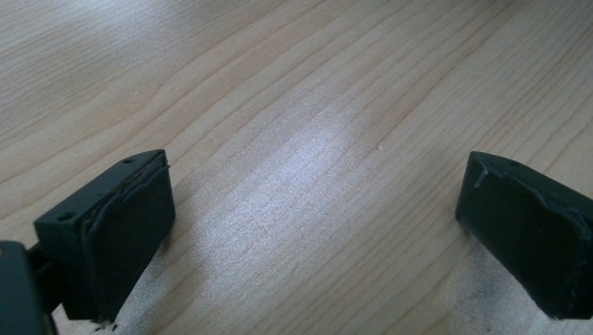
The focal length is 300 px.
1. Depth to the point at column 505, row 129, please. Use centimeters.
11.3 centimeters
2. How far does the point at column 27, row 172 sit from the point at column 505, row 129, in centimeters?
17.1 centimeters
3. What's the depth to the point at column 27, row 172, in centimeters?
10.2 centimeters
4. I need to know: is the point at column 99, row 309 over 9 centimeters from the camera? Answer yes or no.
no
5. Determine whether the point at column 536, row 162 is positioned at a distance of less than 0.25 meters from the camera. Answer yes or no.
yes
